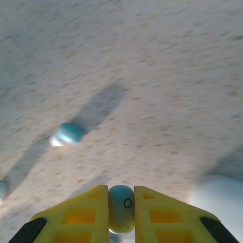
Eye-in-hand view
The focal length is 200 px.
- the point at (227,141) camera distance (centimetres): 15.1
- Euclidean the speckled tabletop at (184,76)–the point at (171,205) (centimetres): 11.5
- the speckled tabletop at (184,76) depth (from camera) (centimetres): 15.9
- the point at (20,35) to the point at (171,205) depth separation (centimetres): 11.5
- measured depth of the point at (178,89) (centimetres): 15.9
